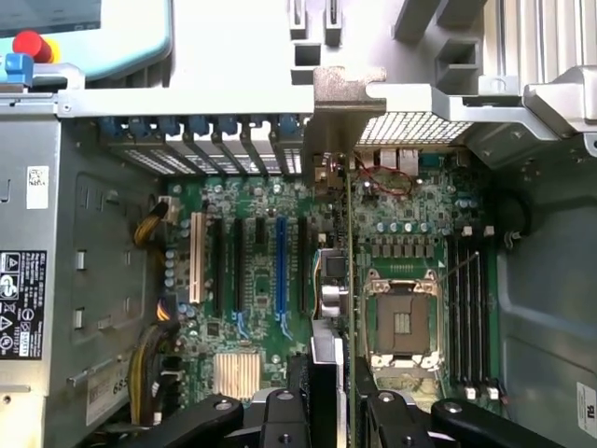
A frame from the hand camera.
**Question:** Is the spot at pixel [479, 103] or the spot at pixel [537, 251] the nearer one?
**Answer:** spot at pixel [479, 103]

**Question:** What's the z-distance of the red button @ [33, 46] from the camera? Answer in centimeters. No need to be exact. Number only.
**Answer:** 34

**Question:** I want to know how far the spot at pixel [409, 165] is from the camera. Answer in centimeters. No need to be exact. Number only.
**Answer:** 33

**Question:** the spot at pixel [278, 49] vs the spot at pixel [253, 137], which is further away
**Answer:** spot at pixel [278, 49]

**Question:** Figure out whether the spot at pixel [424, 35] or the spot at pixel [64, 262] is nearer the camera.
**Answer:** spot at pixel [64, 262]

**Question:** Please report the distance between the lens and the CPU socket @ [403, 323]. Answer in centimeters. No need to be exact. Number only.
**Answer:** 35

